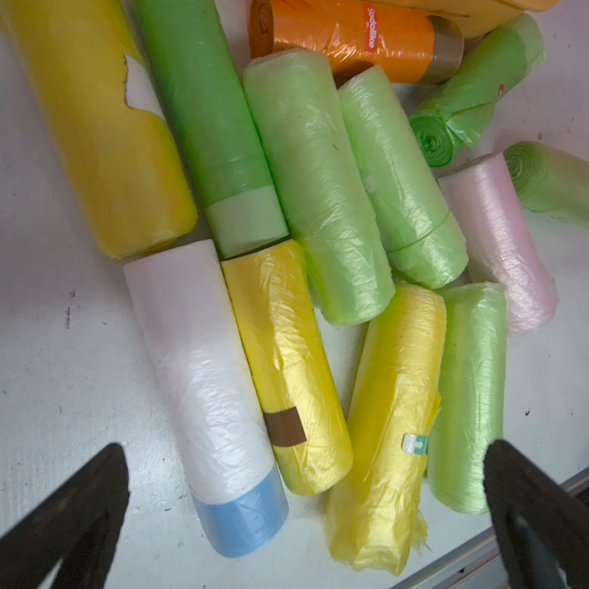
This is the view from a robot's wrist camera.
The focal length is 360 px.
> If the wrist camera were rolled a full turn about its viewing axis before the shot, which side of the white roll seen at x=176, y=283 would the yellow roll seen at x=265, y=276 appear on, right or left?
Options: right | left
right
> Of the white roll seen at x=176, y=283 or the yellow roll seen at x=265, y=276, which would a right-moving sweep hit last?
Options: the white roll | the yellow roll
the yellow roll
